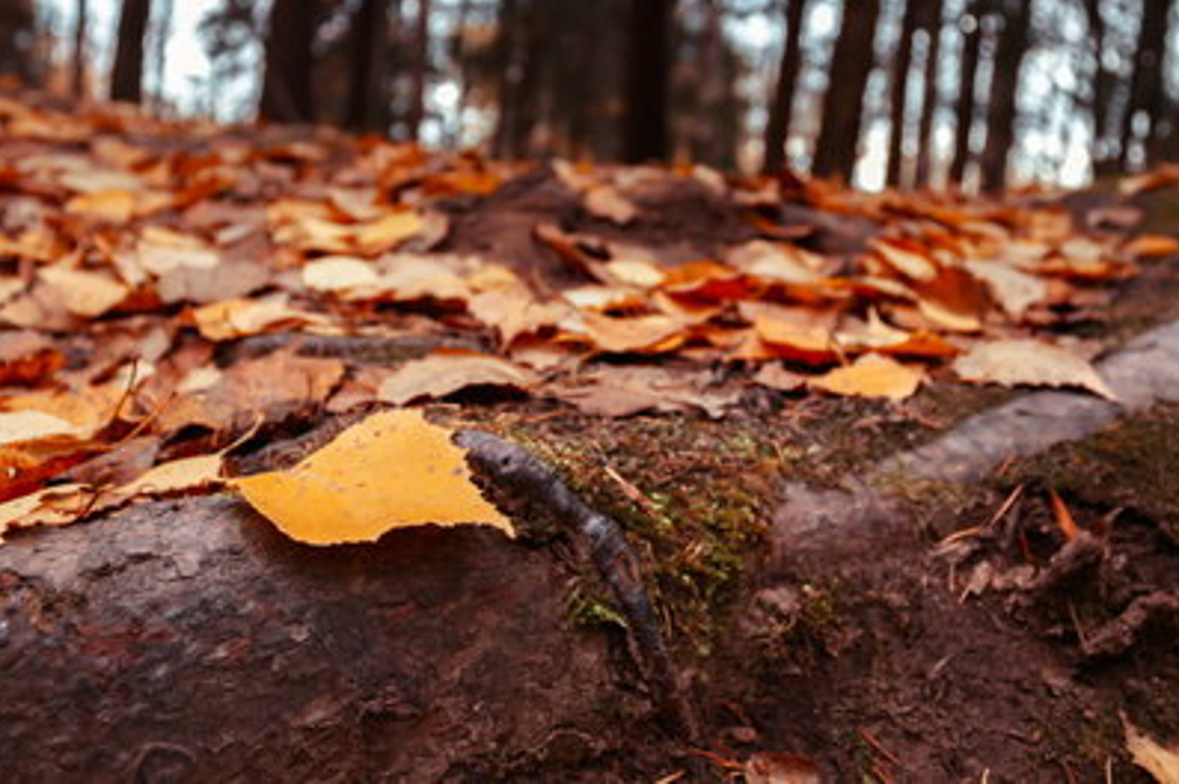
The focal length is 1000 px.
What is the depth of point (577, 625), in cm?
23.6
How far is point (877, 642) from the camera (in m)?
0.265
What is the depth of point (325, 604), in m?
0.219
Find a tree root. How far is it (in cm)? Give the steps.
Pixel: (601, 553)
Edges: (467, 429), (696, 735)
Size in pixels = √((696 - 467)² + (735 - 429)²) = 382 px
Actual size ≈ 9.2 cm
Depth = focal length × actual size / size in pixels = 1000 × 9.2 / 382 = 24.1 cm
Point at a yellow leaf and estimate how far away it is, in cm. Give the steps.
Pixel: (372, 485)
Edges: (247, 497), (467, 476)
Size in pixels = √((467 - 247)² + (497 - 476)²) = 221 px
Actual size ≈ 4.8 cm
Depth = focal length × actual size / size in pixels = 1000 × 4.8 / 221 = 21.7 cm
